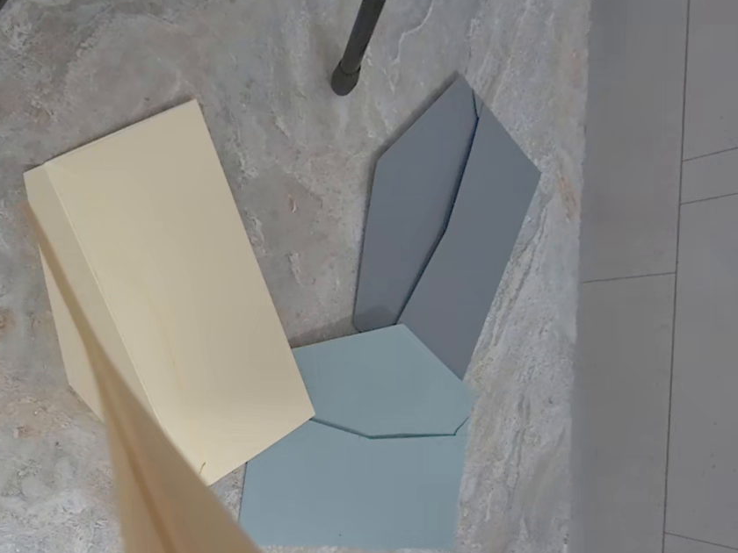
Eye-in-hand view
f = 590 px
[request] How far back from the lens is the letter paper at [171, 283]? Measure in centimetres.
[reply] I'd say 36.7 cm.
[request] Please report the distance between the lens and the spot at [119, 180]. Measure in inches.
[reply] 13.7 in or so.
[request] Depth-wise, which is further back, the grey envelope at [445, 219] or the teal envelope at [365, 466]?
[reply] The grey envelope is deeper.
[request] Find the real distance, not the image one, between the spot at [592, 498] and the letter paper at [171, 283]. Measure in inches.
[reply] roughly 21.4 in
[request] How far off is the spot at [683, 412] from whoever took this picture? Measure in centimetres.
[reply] 66.7 cm.
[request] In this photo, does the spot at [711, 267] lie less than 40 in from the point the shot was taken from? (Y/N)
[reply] Y.
